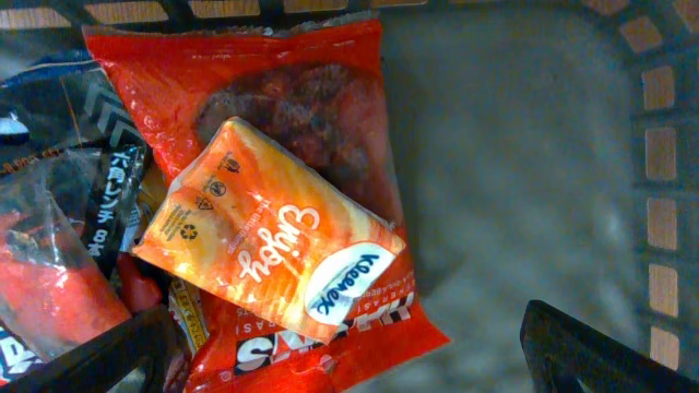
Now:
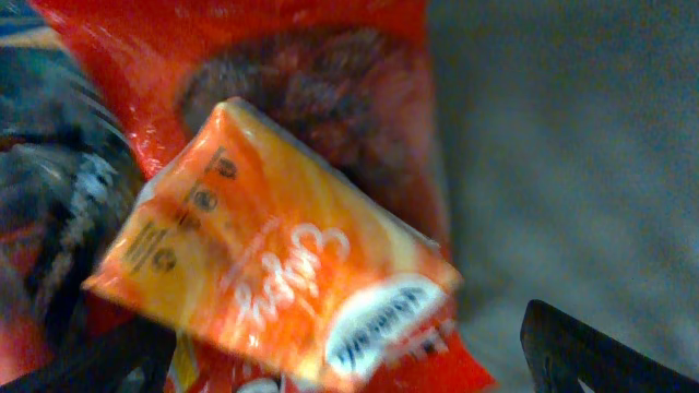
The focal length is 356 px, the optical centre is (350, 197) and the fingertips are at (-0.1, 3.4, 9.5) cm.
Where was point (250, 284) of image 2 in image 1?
[249, 251]
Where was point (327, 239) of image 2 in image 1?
[304, 217]
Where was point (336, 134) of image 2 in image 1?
[311, 143]
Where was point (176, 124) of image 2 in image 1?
[192, 137]
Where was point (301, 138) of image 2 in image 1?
[285, 145]
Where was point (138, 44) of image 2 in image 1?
[166, 80]
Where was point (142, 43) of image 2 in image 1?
[169, 79]
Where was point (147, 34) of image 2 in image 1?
[173, 73]
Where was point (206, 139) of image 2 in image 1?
[218, 146]
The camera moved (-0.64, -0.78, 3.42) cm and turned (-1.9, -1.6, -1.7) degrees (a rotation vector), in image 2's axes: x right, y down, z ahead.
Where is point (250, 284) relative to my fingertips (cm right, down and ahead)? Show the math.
Same point in image 1: (249, 251)
Lens distortion: small
With the camera's turn undone = (249, 251) rotated by (1.9, 1.6, 1.7) degrees = (259, 236)
Shift in y = 236 - 284 = -48 px
Pixels from centre = 236 - 197 = 39 px
Depth = (focal length * move down - pixels from centre * move ahead) / shift = (356 * (-0.78) - 39 * 3.42) / (-48) = (-277.68 - 133.38) / (-48) = -411.06 / (-48) = 8.6 cm
Right of the camera = (x - centre x) * depth / focal length = (250 - 350) * 8.6 / 356 = -2.4 cm
Down from the camera = (y - centre y) * depth / focal length = (284 - 197) * 8.6 / 356 = 2.1 cm
From the fingertips = (right, down, depth) - fingertips = (-2.4, 2.1, 8.6) - (-0.1, 3.4, 9.5) = (-2.3, -1.3, -0.9) cm
Between the fingers? maybe
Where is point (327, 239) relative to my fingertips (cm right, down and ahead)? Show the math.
Same point in image 1: (304, 217)
Lens distortion: small
With the camera's turn undone = (304, 217) rotated by (1.9, 1.6, 1.7) degrees = (314, 204)
Shift in y = 204 - 239 = -35 px
Pixels from centre = 204 - 197 = 7 px
Depth = (focal length * move down - pixels from centre * move ahead) / shift = (356 * (-0.78) - 7 * 3.42) / (-35) = (-277.68 - 23.94) / (-35) = -301.62 / (-35) = 8.6 cm
Right of the camera = (x - centre x) * depth / focal length = (327 - 350) * 8.6 / 356 = -0.6 cm
Down from the camera = (y - centre y) * depth / focal length = (239 - 197) * 8.6 / 356 = 1.0 cm
From the fingertips = (right, down, depth) - fingertips = (-0.6, 1.0, 8.6) - (-0.1, 3.4, 9.5) = (-0.5, -2.4, -0.9) cm
Between the fingers? no
